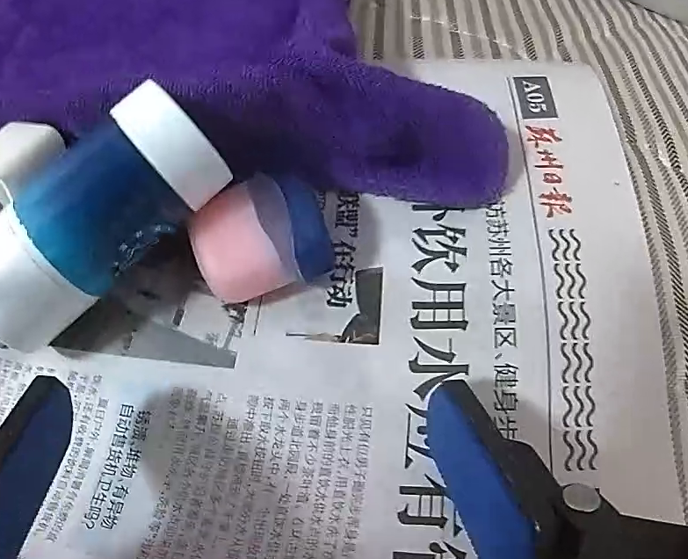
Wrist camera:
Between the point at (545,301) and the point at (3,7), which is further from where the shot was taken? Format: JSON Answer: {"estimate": "point at (3,7)"}
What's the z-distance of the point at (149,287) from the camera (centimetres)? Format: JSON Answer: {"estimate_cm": 14.9}
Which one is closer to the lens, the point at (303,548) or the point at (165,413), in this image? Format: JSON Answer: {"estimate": "point at (303,548)"}
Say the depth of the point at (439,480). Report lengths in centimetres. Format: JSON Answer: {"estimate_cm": 11.7}
